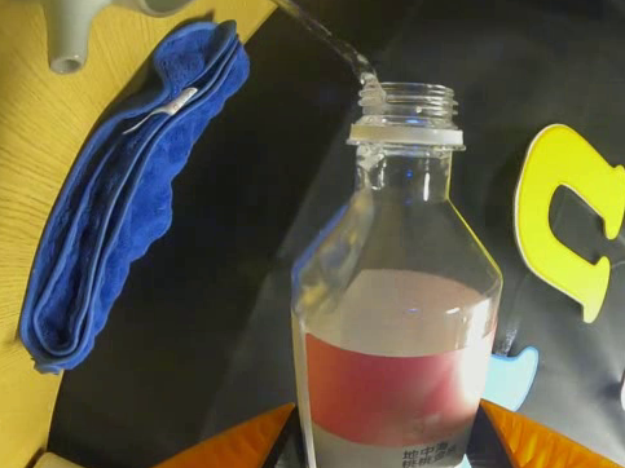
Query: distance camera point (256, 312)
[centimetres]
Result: Approximately 47.5 cm.
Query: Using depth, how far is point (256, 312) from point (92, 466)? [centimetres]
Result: Approximately 33.3 cm.
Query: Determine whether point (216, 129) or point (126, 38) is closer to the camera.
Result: Point (126, 38).
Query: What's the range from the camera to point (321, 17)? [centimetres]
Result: Approximately 54.1 cm.
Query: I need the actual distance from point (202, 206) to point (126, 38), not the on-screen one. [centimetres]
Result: Approximately 28.2 cm.
